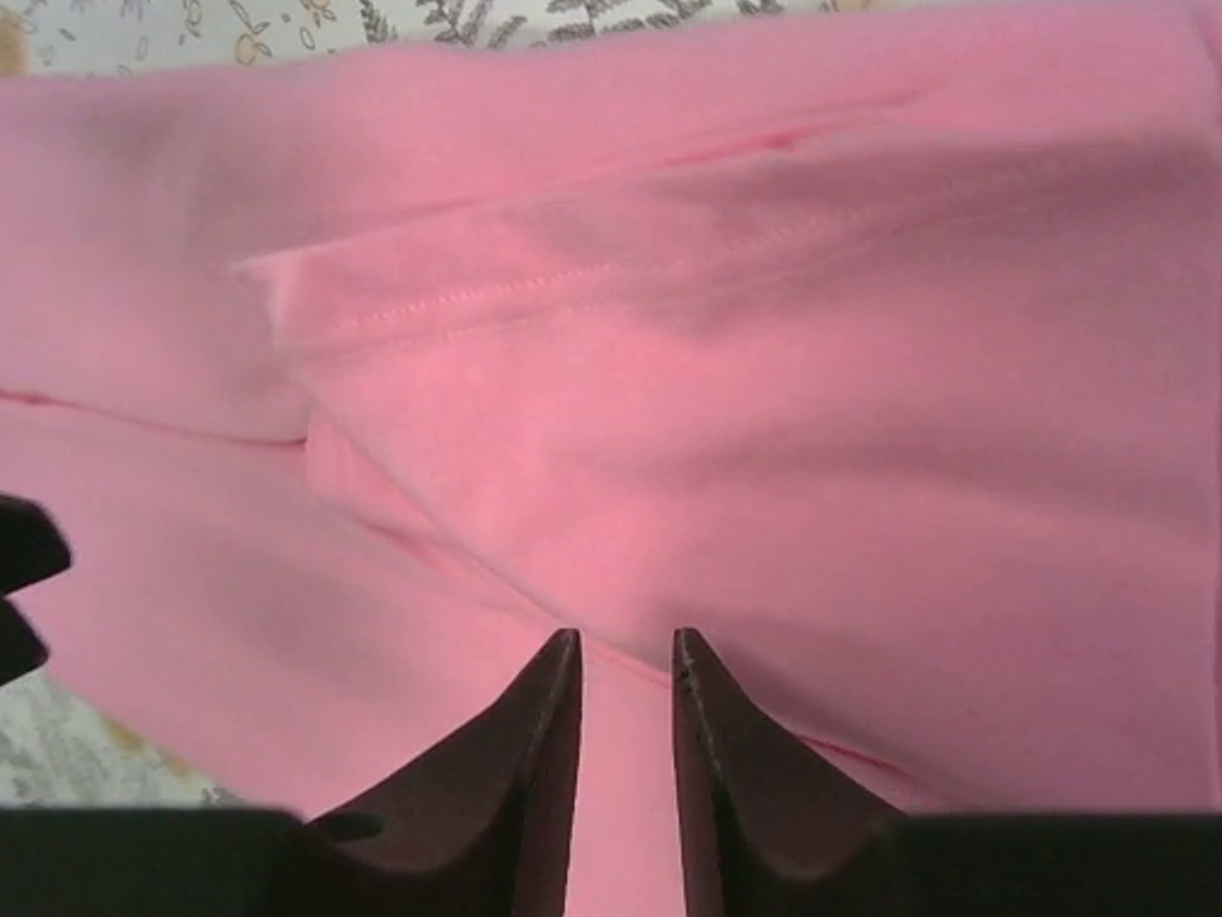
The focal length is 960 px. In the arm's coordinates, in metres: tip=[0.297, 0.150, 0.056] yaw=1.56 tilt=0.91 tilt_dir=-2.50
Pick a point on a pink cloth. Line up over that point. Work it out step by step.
Pink cloth: at (941, 357)
Where the gripper would land: (712, 614)
Offset right in the image ~ 0.038 m
Offset up in the image ~ 0.045 m
Image right, in the arm's axes = (cos(yaw), sin(yaw)) = (cos(1.56), sin(1.56)) = (0.011, 1.000)
Image up, in the arm's axes = (-sin(yaw), cos(yaw)) = (-1.000, 0.011)
Move = offset right * image right + offset up * image up = 0.038 * (0.011, 1.000) + 0.045 * (-1.000, 0.011) = (-0.045, 0.038) m
Goal = tip + move = (0.297, 0.150) + (-0.045, 0.038) = (0.252, 0.188) m
Length of the move = sqrt((-0.045)**2 + 0.038**2) = 0.059 m
Lined up before the move (within 0.02 m)? 0.059 >= 0.02, so no
